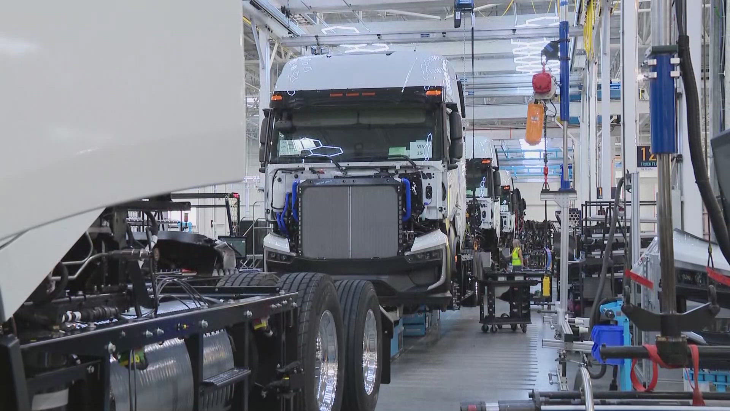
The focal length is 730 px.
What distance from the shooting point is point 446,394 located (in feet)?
21.2

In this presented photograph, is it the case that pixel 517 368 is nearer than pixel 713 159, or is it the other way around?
pixel 713 159

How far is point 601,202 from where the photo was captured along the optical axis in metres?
8.58

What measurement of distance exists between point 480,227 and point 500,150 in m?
16.6

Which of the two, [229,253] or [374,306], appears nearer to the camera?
[229,253]

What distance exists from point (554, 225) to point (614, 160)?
584 inches

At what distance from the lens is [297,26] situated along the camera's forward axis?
13594mm

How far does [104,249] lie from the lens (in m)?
2.47

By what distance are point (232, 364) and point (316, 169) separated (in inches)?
184

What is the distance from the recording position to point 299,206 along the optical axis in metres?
7.92

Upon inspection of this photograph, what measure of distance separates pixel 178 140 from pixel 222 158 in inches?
7.2

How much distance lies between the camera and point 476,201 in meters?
15.8

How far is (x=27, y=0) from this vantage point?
5.16 ft

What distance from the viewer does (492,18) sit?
13.8 m

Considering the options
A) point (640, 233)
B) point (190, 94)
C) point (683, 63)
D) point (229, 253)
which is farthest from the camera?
point (640, 233)

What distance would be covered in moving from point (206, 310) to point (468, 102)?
21.7 meters

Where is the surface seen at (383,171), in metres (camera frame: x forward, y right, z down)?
(7.84, 0.20, -0.37)

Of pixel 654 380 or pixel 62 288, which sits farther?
pixel 654 380

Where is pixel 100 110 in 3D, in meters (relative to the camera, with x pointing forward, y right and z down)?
(1.73, -0.63, -0.22)

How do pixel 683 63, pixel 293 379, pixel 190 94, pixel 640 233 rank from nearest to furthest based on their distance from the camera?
pixel 190 94
pixel 683 63
pixel 293 379
pixel 640 233

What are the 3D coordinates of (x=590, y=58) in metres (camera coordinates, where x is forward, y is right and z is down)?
(13.76, 4.24, -2.76)

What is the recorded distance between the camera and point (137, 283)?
257cm

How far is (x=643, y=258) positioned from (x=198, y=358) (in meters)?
3.56
